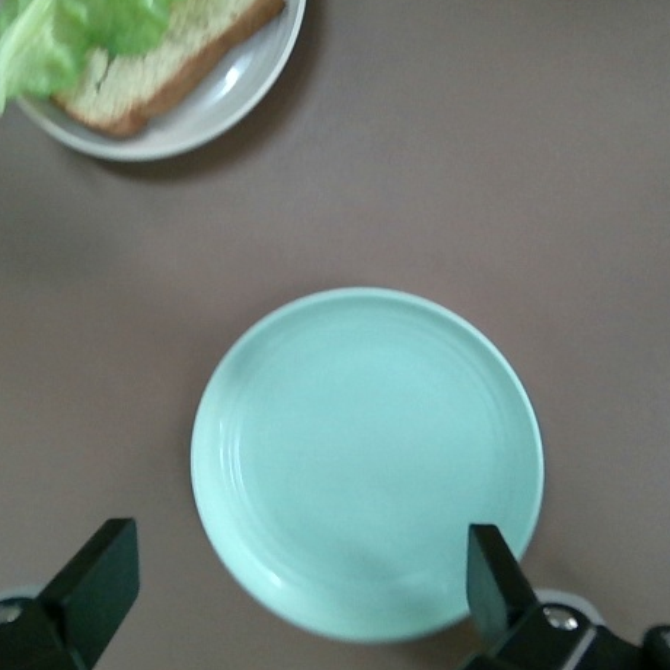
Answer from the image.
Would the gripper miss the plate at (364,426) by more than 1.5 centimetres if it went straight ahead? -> Yes.
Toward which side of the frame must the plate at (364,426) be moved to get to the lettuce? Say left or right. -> Left.
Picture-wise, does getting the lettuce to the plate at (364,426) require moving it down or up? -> Down.
